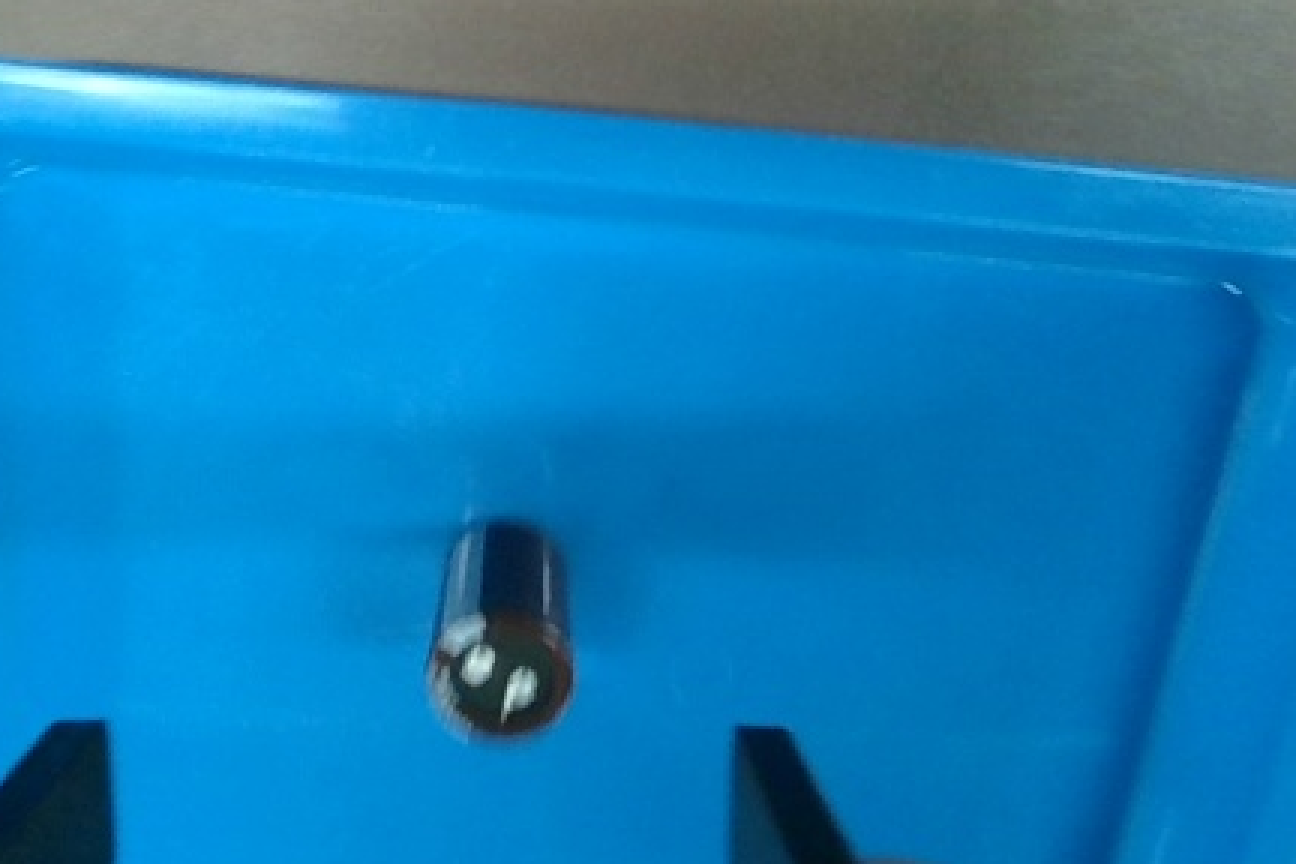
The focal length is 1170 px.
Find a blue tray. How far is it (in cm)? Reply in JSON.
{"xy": [1000, 475], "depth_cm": 27.1}
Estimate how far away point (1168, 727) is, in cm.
28.4
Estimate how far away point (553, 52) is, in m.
0.248
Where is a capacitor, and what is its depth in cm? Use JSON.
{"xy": [499, 649], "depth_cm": 23.6}
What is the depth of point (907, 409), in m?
0.267
